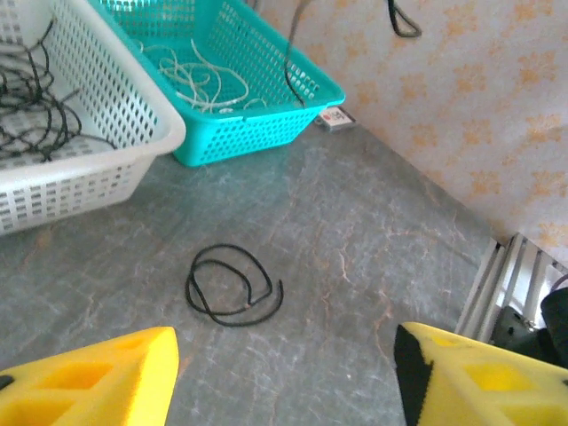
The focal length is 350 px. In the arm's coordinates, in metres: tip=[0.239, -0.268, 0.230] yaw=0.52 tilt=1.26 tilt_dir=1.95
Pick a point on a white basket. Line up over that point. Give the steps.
White basket: at (121, 106)
Where the gripper would land: below the image
Gap right in the image ≈ -0.124 m
Gap up in the image ≈ 0.292 m
Image right, in the arm's axes = (cos(yaw), sin(yaw)) = (cos(0.52), sin(0.52)) = (0.868, 0.497)
Image up, in the arm's axes = (-sin(yaw), cos(yaw)) = (-0.497, 0.868)
Move = gap right × image right + gap up × image up = -0.124 × (0.868, 0.497) + 0.292 × (-0.497, 0.868) = (-0.253, 0.192) m
New position = tip + move = (0.239, -0.268) + (-0.253, 0.192) = (-0.014, -0.076) m
Length of the move = √((-0.253)² + 0.192²) = 0.318 m
Already lined up (within 0.02 m)? 0.318 ≥ 0.02, so no
